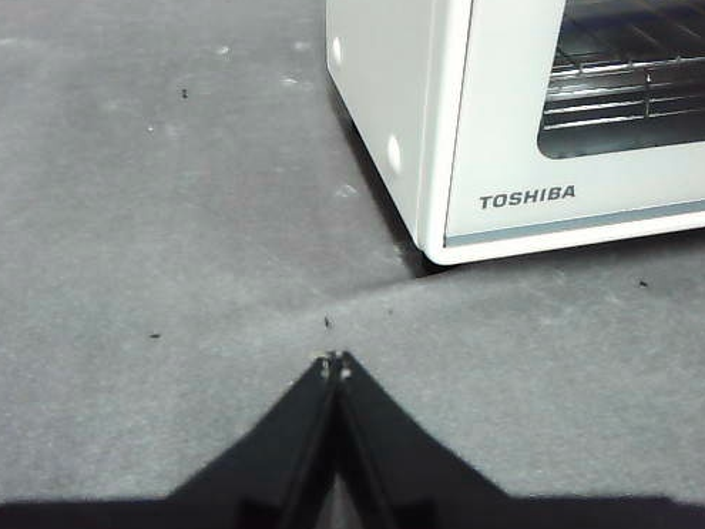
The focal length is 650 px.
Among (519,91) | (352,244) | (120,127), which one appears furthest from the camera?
(120,127)

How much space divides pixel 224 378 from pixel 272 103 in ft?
0.801

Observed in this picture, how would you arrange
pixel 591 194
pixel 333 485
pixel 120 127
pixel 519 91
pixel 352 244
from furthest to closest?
pixel 120 127, pixel 352 244, pixel 591 194, pixel 519 91, pixel 333 485

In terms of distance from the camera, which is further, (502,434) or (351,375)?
(502,434)

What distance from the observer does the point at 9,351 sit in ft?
0.877

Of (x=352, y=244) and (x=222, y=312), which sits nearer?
(x=222, y=312)

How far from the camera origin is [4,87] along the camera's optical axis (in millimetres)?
463

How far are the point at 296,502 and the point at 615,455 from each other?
0.183 m

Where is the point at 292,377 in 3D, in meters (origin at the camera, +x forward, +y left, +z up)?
(0.257, 0.024, -0.045)

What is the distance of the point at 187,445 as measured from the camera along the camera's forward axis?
233 millimetres

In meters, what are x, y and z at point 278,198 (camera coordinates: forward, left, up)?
(0.353, 0.041, 0.036)

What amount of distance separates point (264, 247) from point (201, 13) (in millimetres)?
357

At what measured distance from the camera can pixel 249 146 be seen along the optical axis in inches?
15.67

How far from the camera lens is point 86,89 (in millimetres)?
460

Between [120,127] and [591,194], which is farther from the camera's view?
[120,127]

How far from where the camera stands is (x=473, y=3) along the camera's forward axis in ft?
0.669

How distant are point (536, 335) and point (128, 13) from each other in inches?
19.29

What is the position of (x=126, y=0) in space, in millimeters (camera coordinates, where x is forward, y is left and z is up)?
(610, 217, 253)

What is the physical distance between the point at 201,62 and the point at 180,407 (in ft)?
1.098

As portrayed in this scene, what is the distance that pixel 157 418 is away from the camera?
0.242m

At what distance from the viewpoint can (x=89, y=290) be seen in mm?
296

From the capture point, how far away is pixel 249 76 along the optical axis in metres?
0.478

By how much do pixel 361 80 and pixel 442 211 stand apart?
0.109 meters
